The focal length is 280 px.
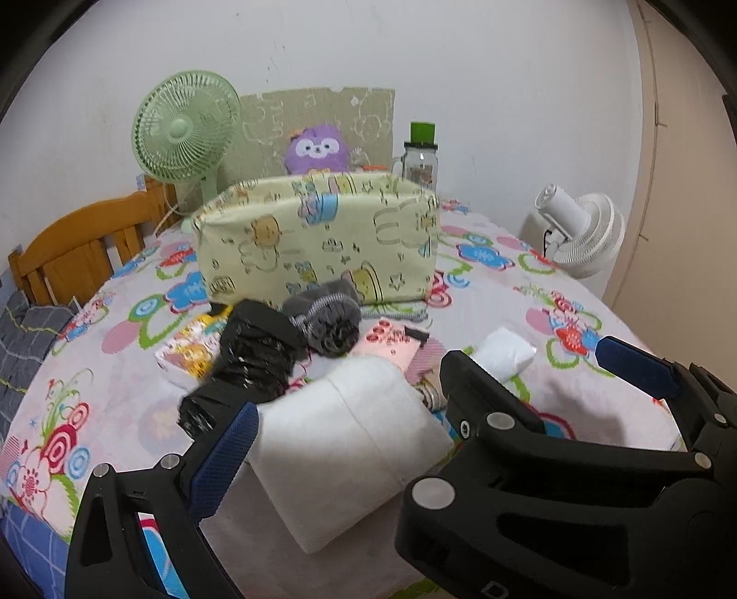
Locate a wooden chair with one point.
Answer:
[78, 249]

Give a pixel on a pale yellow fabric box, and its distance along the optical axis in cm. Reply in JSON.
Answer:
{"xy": [318, 240], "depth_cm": 20.0}

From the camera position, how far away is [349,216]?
19.3 centimetres

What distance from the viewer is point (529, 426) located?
2.46 inches

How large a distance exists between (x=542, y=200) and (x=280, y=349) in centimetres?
77.3

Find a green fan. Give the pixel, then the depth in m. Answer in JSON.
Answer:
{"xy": [184, 134], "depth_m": 0.310}

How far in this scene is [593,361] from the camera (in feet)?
0.628

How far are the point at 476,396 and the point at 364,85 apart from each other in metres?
0.708

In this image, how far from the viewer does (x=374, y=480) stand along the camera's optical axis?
11.0 centimetres

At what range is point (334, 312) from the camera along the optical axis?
7.19 inches

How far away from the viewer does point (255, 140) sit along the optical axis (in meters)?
0.526

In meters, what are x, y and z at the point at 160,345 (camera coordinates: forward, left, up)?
(0.201, 0.188, -0.021)

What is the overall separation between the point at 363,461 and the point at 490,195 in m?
0.812

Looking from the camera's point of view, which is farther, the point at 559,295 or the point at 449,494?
the point at 559,295

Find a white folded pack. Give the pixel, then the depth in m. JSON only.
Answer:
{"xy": [350, 438], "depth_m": 0.115}

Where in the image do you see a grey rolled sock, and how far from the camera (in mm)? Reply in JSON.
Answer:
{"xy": [330, 316], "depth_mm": 182}

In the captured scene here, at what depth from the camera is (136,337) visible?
0.679 feet

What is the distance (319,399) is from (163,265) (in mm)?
381

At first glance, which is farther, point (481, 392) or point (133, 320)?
point (133, 320)

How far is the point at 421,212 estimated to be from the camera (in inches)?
7.97

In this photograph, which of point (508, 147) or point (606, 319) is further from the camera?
point (508, 147)

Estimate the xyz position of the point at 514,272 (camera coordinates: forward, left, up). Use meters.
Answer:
(0.319, -0.179, 0.062)
